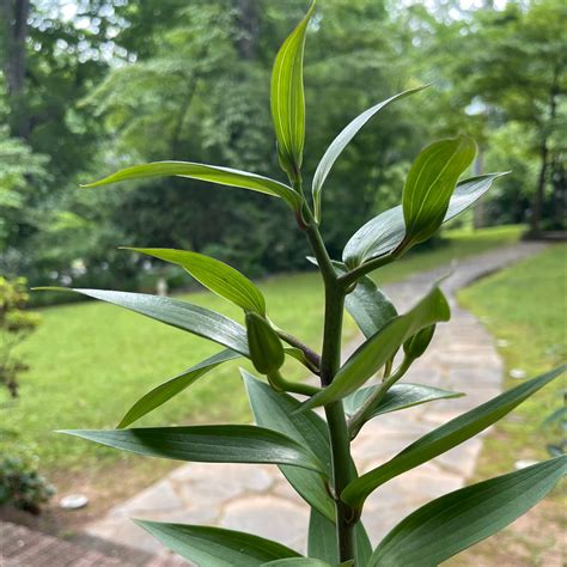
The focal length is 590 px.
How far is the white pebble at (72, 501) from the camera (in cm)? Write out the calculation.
Opposite edges: (59, 503), (88, 500)
Actual size: about 11.6 cm
Apparent size = sqrt((88 - 59)^2 + (503 - 500)^2) = 29 px
Depth = focal length * actual size / apparent size = 590 * 11.6 / 29 = 236.0 cm
